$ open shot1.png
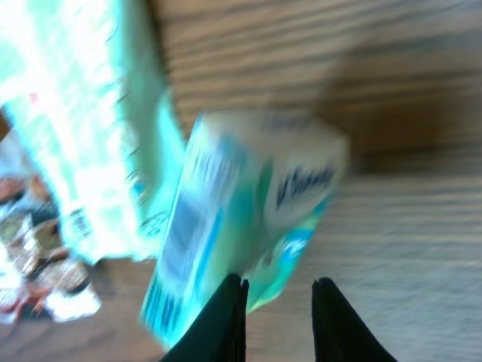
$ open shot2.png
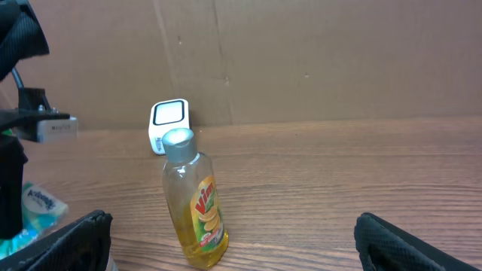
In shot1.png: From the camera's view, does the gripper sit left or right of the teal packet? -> right
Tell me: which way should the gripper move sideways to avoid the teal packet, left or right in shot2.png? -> right
